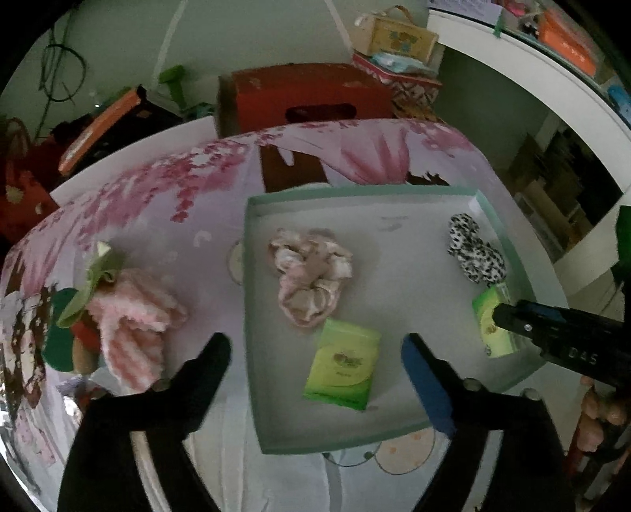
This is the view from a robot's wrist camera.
What distance separates the spot at <128, 225> from the camera? Use cm. -> 24.8 cm
Quick one: the spot at <460, 345> or the spot at <350, 134>, which is farther out from the camera? -> the spot at <350, 134>
What's the distance to the spot at <445, 263> from the camera position? Use cm. -> 23.2 cm
Quick one: depth of the spot at <276, 233>? Use cm. -> 23.9 cm
Camera-to-spot at <421, 389> range? Use cm. -> 8.4 cm
What distance separates the spot at <269, 321> from the camera? Use cm. -> 20.1 cm
